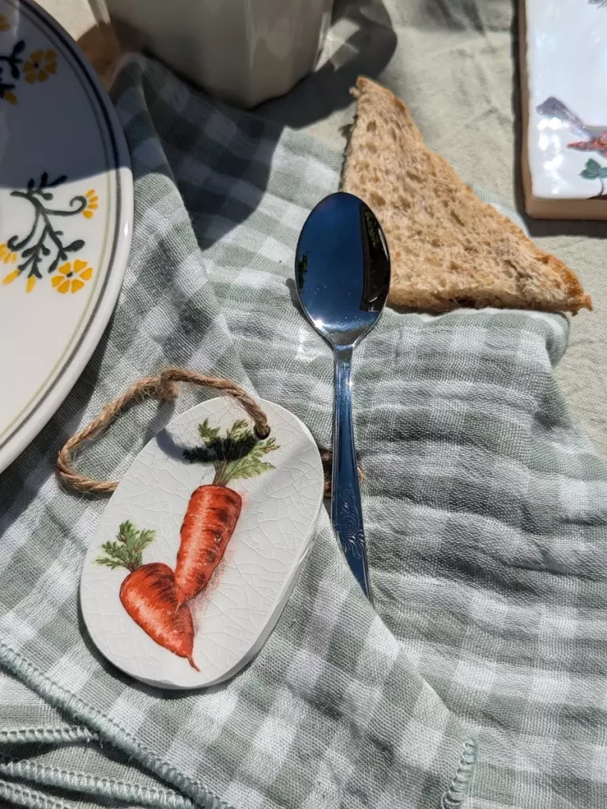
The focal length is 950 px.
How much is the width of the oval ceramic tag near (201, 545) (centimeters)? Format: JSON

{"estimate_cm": 5.9}

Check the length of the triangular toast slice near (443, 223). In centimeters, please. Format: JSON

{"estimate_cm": 11.5}

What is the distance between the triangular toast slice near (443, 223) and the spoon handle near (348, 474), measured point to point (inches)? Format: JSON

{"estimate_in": 4.4}

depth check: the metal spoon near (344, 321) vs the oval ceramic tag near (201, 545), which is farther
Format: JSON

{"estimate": "metal spoon"}

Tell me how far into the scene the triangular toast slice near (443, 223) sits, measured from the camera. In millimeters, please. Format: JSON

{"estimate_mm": 352}

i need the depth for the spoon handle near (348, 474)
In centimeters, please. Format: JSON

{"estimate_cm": 29.7}

